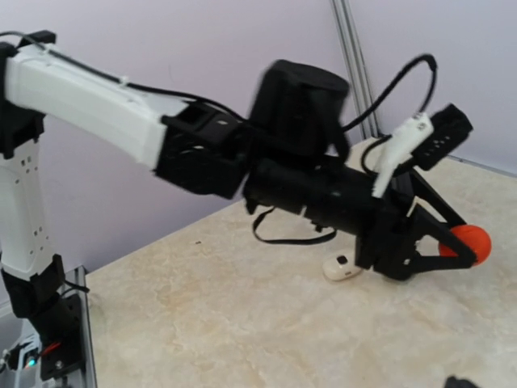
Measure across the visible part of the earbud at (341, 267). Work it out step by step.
Actual span ≈ 3.1 cm
Endpoints: (337, 257), (345, 278)
Apparent span = √((345 - 337)² + (278 - 257)²) = 22 px
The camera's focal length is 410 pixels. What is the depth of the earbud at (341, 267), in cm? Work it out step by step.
Depth = focal length · actual span / apparent span = 410 · 3.1 / 22 = 57.8 cm
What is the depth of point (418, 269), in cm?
33.3
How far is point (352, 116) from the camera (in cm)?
98.4
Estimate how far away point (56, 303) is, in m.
0.576
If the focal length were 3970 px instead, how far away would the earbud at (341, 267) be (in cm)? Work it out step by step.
Depth = focal length · actual span / apparent span = 3970 · 3.1 / 22 = 559.4 cm
